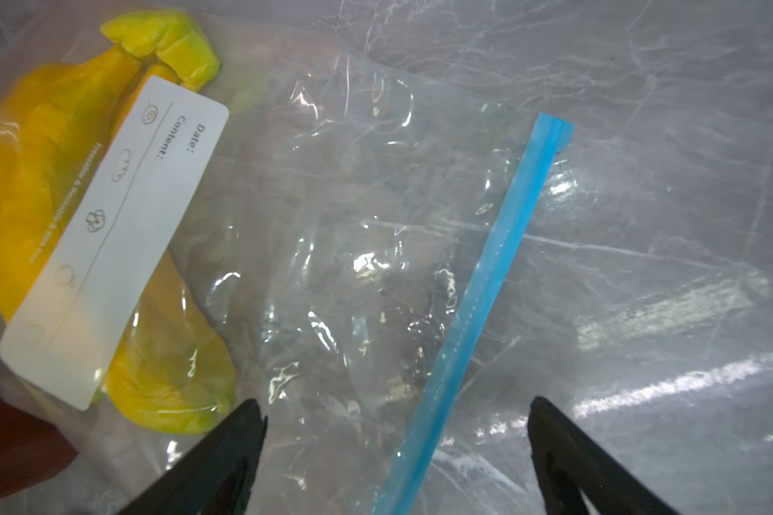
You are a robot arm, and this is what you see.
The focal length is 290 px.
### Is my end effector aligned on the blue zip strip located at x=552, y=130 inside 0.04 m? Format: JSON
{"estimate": false}

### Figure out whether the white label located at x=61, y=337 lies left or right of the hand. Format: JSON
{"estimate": "left"}

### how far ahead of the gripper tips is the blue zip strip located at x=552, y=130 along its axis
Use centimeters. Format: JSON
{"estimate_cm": 7.2}

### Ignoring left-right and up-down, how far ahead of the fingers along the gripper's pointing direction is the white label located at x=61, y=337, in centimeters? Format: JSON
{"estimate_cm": 4.1}

